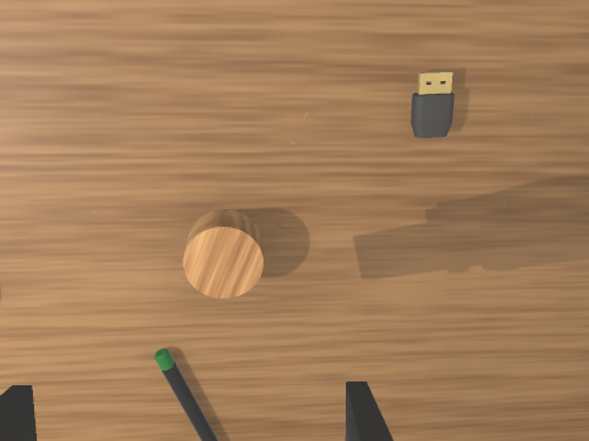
1. left or right of the gripper, the plug at (432,105)?
Right, judging by the image.
2. In the end effector's frame, what displacement reaches the surface at (297,440) in cm?
3.5 cm right, 9.5 cm down and 13.1 cm forward, relative to the hand.
3. Which way and how far, horizontally and vertically, to line the fingers up with the cylinder at (223,254) in cm?
Translate 0.1 cm right and 2.6 cm up.
4. Which side of the fingers is the surface at (476,397) on, and how far over in cm?
13.6 cm right to line up with the surface at (476,397).
